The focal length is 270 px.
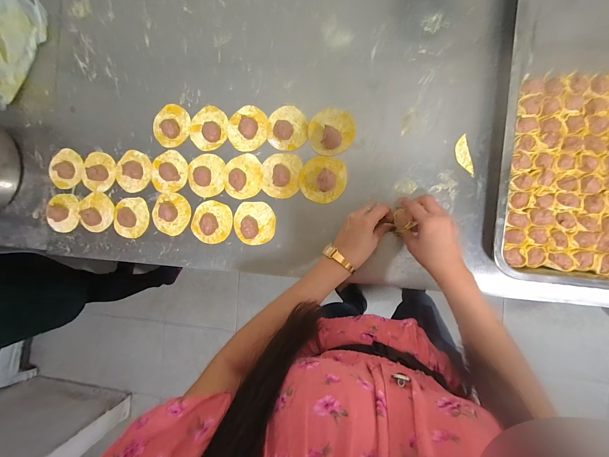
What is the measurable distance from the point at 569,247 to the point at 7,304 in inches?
54.60

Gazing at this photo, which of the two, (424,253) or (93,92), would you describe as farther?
(93,92)

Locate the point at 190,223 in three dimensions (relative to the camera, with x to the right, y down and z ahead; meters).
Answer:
(-0.223, -0.011, 0.540)

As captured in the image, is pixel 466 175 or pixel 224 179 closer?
pixel 466 175

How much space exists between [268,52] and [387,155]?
295 mm

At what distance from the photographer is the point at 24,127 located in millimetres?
575

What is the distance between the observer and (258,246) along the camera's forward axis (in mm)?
518

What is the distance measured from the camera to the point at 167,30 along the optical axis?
546mm

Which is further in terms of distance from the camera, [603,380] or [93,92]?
[603,380]

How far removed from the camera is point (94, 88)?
0.57m

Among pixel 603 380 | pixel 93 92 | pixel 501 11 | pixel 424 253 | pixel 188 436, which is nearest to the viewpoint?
pixel 188 436

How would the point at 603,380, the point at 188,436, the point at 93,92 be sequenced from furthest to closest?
1. the point at 603,380
2. the point at 93,92
3. the point at 188,436

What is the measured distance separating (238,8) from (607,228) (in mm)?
708

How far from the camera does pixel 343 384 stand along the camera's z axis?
213mm

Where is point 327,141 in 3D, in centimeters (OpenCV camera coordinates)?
(4.0, -15.3, 48.0)

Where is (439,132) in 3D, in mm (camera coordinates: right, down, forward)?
(227, -161, 462)

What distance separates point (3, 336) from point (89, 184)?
71.6cm

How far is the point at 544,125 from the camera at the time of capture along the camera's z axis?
0.41 metres

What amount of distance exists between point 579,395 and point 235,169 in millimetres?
1515

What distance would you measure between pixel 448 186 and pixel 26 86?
86.5cm

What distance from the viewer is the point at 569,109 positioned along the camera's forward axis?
1.327 feet

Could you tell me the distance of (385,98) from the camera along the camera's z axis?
0.47 metres

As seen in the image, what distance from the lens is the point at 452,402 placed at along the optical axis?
0.22 m
